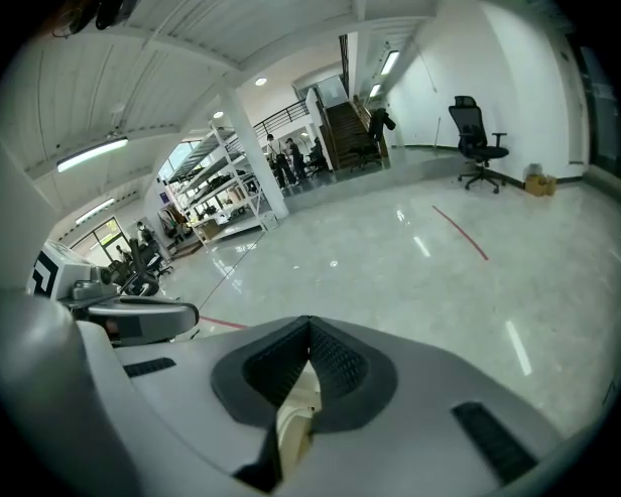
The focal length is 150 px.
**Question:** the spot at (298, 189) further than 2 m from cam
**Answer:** yes

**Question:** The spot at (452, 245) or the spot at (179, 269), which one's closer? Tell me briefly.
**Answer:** The spot at (452, 245), I think.

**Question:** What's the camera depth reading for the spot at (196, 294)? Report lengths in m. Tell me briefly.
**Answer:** It's about 1.58 m away.

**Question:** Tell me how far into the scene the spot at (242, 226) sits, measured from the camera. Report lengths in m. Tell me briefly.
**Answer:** Maybe 2.71 m.

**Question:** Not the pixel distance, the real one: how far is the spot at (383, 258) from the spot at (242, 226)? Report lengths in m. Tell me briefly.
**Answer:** About 2.51 m apart.

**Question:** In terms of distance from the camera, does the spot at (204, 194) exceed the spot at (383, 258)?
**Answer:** yes

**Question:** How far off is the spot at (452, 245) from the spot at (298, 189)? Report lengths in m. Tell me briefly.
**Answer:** It comes to 2.99 m.

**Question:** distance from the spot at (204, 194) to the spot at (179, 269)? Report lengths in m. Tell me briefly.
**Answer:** Estimated: 1.78 m.

